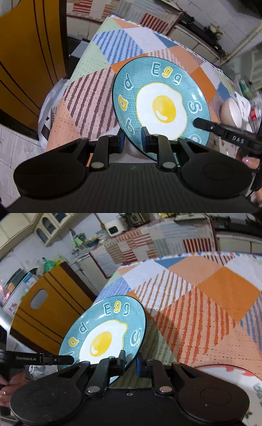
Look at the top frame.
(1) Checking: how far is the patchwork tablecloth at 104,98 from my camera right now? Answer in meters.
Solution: 0.227 m
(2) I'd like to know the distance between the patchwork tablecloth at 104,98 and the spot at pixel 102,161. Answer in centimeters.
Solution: 17.2 cm
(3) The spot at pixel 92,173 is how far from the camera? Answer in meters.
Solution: 0.052 m
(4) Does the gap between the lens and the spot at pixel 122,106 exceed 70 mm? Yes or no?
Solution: Yes
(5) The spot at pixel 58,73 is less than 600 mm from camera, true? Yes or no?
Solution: Yes
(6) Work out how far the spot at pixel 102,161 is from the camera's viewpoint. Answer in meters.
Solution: 0.063 m
